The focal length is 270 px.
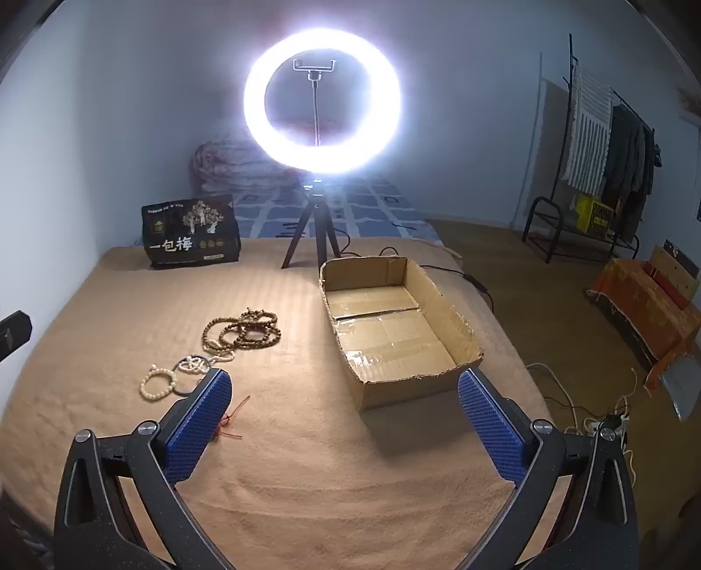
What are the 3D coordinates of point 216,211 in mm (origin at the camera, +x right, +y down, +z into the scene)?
(-276, -171, 517)

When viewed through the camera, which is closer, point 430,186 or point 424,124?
point 424,124

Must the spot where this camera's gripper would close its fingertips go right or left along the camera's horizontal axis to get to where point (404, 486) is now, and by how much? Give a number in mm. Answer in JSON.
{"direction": "right", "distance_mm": 61}

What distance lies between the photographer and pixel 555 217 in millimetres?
1567

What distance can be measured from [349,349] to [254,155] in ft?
3.427

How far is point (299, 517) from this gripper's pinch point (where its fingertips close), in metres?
0.200

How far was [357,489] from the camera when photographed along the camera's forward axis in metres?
0.221

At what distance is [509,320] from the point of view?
0.956 m

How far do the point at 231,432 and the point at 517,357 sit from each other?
17.34 inches

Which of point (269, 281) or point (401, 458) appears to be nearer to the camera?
point (401, 458)

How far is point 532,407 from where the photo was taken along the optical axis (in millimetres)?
294

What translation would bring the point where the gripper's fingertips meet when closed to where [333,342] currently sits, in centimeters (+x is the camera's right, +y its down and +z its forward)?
(-1.8, 3.9, 26.4)

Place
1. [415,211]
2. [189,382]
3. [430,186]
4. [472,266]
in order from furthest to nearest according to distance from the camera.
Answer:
[430,186] → [472,266] → [415,211] → [189,382]

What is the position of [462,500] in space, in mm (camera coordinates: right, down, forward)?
(125, 223, 203)

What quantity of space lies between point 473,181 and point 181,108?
183.5 centimetres

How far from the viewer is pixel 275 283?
50.9 cm

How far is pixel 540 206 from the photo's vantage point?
1576mm

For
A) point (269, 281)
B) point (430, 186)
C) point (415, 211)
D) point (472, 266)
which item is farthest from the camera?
point (430, 186)

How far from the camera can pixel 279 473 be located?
230 millimetres

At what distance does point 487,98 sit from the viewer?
4.175 feet

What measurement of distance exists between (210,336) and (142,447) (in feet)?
1.208

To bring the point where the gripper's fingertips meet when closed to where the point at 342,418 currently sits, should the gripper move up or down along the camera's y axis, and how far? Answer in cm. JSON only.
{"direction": "down", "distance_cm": 11.2}

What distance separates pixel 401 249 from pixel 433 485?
53.4cm

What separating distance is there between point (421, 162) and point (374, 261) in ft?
4.699

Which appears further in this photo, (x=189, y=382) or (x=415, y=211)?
(x=415, y=211)

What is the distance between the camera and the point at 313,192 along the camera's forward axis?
0.459 meters

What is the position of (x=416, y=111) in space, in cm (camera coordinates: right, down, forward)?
(45.0, -112.9, 137.3)
